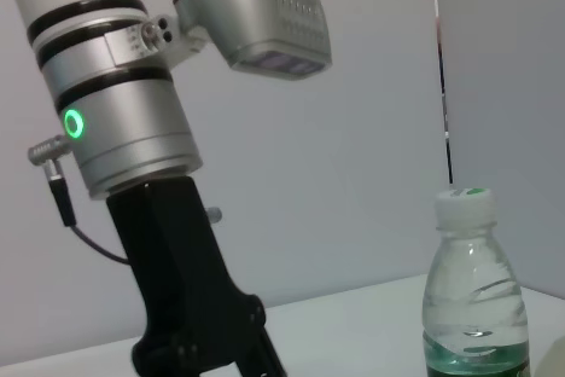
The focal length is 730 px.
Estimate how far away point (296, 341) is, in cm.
75.5
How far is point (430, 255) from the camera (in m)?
0.981
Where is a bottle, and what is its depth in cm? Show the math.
Position in the image: (476, 323)
Edges: (425, 350), (528, 344)
Size in pixels = √((528 − 425)² + (350 − 344)²) = 103 px
Physical size ≈ 5.8 cm
Depth = focal length × physical size / size in pixels = 730 × 5.8 / 103 = 41.1 cm
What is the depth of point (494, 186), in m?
0.880
